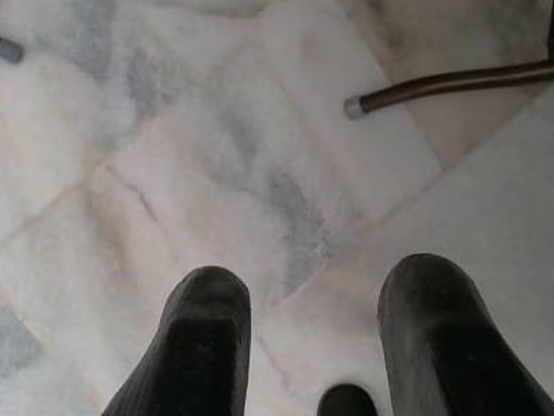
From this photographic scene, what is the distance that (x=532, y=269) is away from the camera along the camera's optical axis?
0.664 metres

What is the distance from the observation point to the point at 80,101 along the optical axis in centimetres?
72.0

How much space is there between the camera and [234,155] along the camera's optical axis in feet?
2.295

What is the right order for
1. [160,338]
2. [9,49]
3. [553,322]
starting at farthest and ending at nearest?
[9,49] > [553,322] > [160,338]

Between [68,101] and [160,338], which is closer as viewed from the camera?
[160,338]

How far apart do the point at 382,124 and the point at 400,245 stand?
0.149 m

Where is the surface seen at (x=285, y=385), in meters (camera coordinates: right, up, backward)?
(0.010, -0.204, -0.640)

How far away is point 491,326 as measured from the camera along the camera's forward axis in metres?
0.077

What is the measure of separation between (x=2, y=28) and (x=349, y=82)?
0.449 m

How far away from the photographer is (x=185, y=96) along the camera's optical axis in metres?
0.717

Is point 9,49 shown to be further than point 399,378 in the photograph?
Yes

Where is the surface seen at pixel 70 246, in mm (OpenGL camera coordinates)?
(-246, -47, -681)

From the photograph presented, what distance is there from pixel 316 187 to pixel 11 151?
0.377 m

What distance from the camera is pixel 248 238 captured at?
68.2 centimetres

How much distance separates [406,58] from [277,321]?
0.356 m

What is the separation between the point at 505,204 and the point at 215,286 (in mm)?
663

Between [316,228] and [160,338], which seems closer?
[160,338]

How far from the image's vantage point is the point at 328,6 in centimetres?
73.7

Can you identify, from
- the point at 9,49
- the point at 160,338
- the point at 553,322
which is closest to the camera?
the point at 160,338

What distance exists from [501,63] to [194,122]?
0.381 m

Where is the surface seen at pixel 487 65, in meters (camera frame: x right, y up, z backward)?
(0.256, 0.172, -0.710)

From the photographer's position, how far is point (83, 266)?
2.214 ft

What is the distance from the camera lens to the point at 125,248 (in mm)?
678
